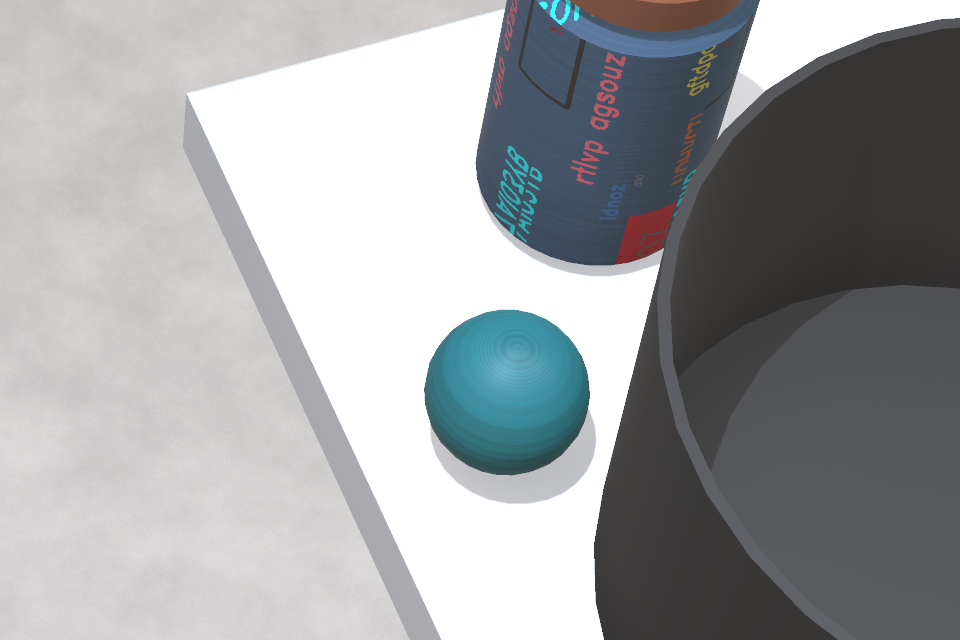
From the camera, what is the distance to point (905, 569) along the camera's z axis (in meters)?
0.775

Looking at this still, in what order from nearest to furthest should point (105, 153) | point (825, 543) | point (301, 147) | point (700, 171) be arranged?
1. point (700, 171)
2. point (825, 543)
3. point (301, 147)
4. point (105, 153)

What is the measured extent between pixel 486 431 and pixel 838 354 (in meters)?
0.114

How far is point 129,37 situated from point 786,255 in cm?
103.1

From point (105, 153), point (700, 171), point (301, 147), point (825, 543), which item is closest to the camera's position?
point (700, 171)

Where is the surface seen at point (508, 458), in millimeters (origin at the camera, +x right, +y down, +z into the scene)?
(7, 35, 756)

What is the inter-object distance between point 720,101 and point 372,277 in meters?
0.109

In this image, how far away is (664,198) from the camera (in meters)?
0.795

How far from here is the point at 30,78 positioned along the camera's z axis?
1744 mm

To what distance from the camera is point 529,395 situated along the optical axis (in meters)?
0.749

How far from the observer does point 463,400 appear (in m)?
0.751

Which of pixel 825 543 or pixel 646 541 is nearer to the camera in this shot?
pixel 646 541

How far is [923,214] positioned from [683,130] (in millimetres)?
75

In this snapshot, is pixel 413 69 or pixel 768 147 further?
pixel 413 69

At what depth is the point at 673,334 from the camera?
764 mm

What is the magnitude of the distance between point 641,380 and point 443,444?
8.6cm

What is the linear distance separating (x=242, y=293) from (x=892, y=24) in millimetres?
840

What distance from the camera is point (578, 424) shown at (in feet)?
2.500

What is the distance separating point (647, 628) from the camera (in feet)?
2.349

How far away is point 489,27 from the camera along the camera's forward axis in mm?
863

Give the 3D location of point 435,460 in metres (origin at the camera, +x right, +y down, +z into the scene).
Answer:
(-0.012, 0.037, 0.781)

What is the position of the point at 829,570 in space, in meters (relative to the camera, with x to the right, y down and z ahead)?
(0.091, 0.065, 0.772)

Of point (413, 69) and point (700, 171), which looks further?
point (413, 69)
